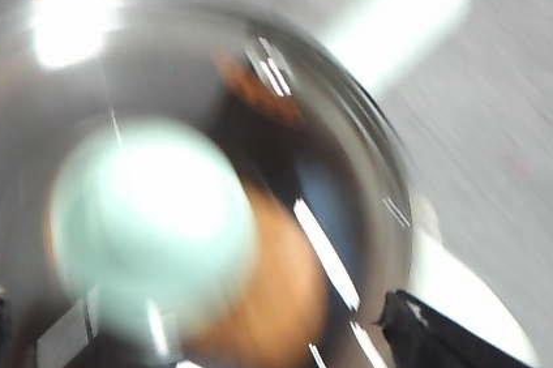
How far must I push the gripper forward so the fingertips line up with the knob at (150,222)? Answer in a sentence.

Along the gripper's pointing direction, the knob at (150,222) lies ahead of the fingertips by 0.018 m.

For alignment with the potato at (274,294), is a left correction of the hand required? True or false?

False

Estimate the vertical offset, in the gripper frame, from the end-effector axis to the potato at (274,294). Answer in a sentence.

In the end effector's frame, the vertical correction needed to align with the potato at (274,294) is 0.025 m down.

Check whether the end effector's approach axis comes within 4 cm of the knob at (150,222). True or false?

True

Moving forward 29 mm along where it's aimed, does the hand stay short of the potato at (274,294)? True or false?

True

